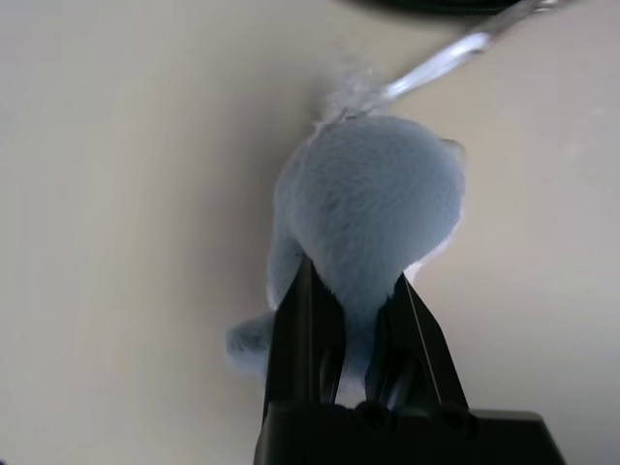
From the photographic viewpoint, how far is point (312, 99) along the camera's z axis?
14.7cm

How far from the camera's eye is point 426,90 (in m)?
0.155

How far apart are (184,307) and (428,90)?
0.136 meters

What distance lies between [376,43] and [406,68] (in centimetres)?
1.5

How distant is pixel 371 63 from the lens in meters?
0.146

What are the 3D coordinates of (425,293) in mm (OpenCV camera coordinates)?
(50, 25, 166)

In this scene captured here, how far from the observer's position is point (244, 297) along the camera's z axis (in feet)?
0.524

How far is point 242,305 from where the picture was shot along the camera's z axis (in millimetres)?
160

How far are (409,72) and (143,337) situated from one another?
0.158 metres

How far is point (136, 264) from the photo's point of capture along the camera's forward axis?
0.549 feet

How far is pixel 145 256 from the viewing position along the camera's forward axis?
166mm

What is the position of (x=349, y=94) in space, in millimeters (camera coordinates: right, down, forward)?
(15, -54, 146)

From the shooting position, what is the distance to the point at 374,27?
143mm

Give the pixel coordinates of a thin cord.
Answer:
[455,53]
